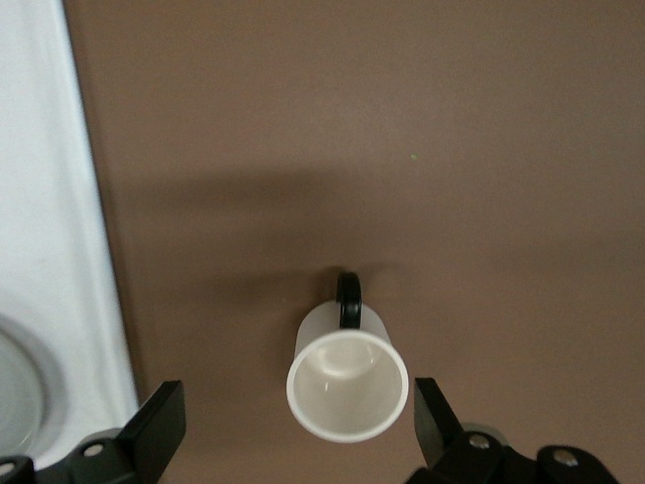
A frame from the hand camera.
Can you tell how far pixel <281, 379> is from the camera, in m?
0.392 meters.
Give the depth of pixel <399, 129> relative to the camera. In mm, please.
339 millimeters.
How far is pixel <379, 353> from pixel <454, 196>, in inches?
6.3 inches.
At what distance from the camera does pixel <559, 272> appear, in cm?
36.8 centimeters.
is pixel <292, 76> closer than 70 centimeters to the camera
Yes.
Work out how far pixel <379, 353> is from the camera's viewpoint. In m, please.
0.364 meters.
